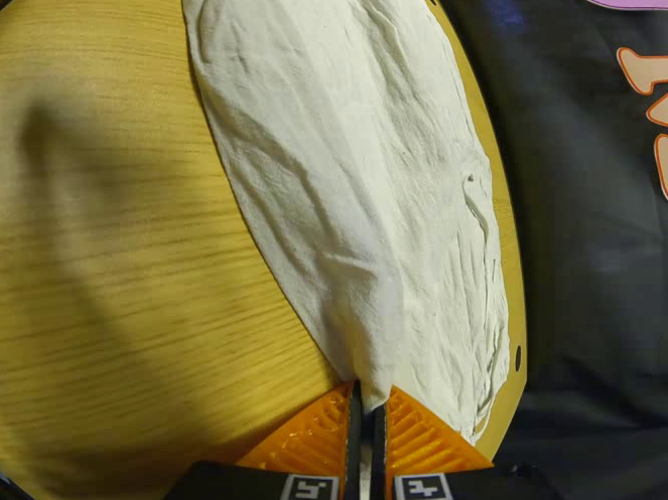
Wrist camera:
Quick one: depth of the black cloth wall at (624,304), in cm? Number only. 43.5
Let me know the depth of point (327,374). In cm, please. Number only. 12.2
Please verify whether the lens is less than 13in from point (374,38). Yes.
